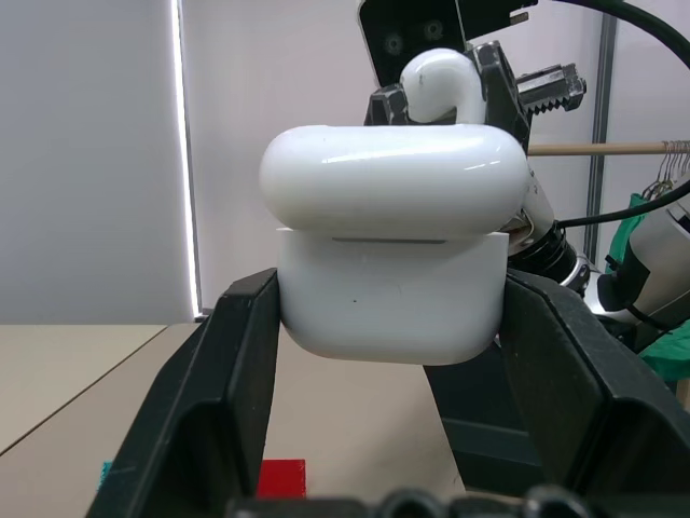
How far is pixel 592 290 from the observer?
339 millimetres

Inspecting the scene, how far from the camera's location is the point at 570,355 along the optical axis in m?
0.064

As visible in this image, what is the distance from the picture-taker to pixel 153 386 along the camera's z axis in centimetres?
6.3

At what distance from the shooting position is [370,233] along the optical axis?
0.084 m

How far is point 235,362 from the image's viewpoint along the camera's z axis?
0.064m

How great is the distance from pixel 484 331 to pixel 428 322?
1.2 centimetres

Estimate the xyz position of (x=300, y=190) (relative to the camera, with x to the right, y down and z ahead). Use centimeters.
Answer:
(-0.8, -1.3, 7.8)

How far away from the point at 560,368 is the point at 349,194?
0.046 m

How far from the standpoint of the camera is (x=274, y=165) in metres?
0.080

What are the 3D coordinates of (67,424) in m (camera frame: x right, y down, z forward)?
(-0.268, 0.157, 0.403)

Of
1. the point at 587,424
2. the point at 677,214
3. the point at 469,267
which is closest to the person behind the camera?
the point at 587,424

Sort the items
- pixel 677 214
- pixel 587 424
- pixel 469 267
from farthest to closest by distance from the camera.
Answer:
1. pixel 677 214
2. pixel 469 267
3. pixel 587 424

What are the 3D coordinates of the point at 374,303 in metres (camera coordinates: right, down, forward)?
(0.006, 0.009, 0.092)

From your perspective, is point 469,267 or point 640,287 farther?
point 640,287

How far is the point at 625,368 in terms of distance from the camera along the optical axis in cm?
6.1

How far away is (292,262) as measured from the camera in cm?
9.3

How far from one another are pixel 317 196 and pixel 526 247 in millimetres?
254

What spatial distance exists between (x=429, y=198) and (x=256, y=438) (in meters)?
0.052

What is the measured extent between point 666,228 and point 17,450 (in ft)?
1.794

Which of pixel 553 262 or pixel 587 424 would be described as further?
pixel 553 262

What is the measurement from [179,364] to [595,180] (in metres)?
1.307

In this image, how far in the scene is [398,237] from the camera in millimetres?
86

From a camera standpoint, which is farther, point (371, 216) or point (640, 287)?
point (640, 287)
